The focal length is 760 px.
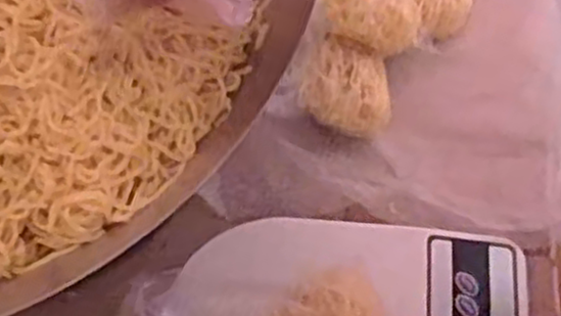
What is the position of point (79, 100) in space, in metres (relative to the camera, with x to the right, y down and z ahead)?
(-0.089, -0.025, 0.335)

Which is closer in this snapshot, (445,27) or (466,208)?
(466,208)

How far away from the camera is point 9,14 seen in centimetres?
33.6

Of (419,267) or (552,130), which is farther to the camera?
(552,130)

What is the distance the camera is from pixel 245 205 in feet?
1.708

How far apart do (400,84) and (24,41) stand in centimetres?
29.0

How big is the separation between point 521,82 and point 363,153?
128mm

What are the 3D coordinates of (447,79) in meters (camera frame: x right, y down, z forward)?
(0.119, -0.056, 0.552)

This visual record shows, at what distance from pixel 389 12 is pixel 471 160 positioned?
0.378 ft

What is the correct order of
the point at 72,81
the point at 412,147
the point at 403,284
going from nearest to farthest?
1. the point at 72,81
2. the point at 403,284
3. the point at 412,147

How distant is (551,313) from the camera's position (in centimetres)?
49.2

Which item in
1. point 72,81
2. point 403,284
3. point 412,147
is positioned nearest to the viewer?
point 72,81

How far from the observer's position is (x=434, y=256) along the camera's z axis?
0.479 m

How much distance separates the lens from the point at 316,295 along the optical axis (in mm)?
417

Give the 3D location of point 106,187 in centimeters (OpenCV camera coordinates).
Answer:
(-7.6, 1.3, 32.8)

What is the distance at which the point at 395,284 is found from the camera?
46.8 centimetres

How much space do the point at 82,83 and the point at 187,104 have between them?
48 millimetres

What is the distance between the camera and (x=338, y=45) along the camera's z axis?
530 millimetres

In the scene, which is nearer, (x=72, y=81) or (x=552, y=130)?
(x=72, y=81)

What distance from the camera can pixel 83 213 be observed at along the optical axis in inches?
12.69

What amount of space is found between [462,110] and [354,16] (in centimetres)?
10.6

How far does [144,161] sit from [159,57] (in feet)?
0.156

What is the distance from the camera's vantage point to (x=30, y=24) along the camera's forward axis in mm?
336
